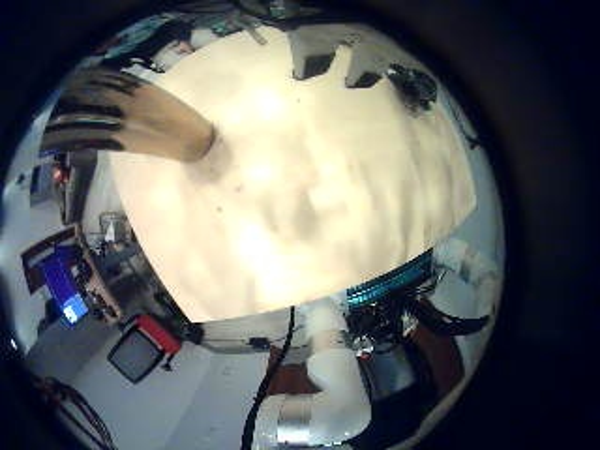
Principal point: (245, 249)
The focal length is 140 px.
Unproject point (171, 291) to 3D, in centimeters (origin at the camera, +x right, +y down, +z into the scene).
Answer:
(-24.7, 13.7, 41.2)

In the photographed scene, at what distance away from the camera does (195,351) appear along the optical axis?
164.0 centimetres

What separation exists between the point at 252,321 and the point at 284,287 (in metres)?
1.24

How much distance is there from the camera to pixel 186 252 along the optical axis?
33.7 cm

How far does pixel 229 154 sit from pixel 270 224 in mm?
156

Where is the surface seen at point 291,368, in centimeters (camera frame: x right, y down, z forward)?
(45.3, 122.5, 112.4)

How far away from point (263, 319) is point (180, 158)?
1.43 meters

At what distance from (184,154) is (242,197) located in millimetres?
132

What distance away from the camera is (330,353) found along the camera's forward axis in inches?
7.06

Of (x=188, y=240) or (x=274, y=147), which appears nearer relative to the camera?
(x=274, y=147)

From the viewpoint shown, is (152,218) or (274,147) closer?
(274,147)

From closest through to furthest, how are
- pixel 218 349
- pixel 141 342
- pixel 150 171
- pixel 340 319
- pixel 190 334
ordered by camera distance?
pixel 340 319
pixel 150 171
pixel 141 342
pixel 190 334
pixel 218 349

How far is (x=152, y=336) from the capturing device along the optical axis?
106.6cm

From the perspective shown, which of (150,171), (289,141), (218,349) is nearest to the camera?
(289,141)

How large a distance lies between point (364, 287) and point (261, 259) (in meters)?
0.30

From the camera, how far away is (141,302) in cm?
165.8

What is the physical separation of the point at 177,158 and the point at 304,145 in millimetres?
226

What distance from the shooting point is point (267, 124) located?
0.647 feet

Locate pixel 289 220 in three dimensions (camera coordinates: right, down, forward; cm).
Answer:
(7.9, -5.5, 25.2)

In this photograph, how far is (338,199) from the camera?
21.6cm

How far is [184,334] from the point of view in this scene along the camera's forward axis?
1.56 metres

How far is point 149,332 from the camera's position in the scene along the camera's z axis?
1060 mm

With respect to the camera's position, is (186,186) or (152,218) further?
(152,218)
